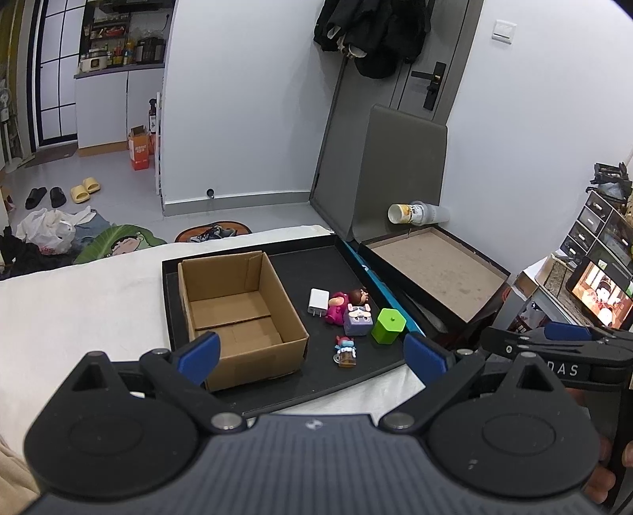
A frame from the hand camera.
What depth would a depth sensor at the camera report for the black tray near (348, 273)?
666 millimeters

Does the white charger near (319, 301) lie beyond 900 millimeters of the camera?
no

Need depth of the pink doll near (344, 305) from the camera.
552 millimeters

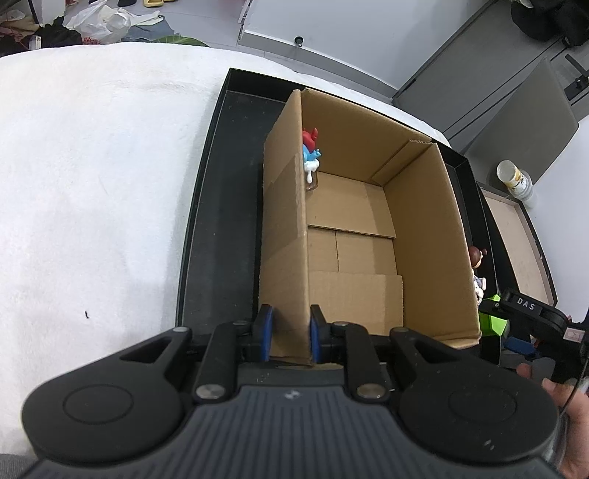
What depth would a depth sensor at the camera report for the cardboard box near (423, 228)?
247 millimeters

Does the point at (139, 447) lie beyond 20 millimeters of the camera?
yes

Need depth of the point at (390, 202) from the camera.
298 millimeters

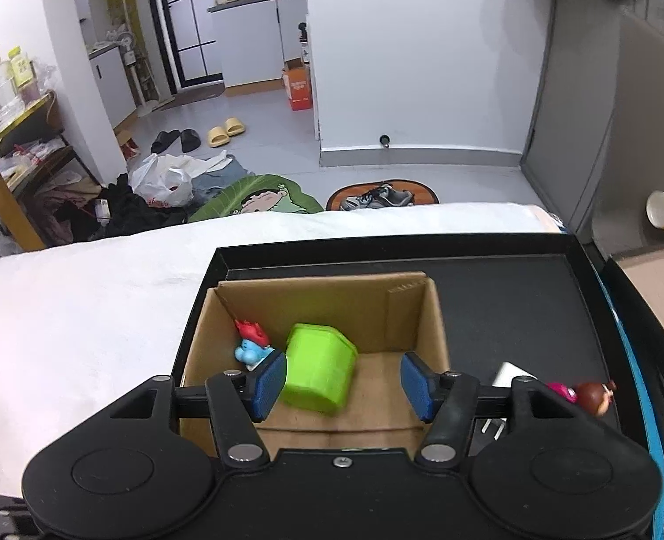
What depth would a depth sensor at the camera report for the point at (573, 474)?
39 millimeters

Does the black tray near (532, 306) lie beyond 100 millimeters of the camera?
yes

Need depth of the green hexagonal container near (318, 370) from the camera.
220 millimeters

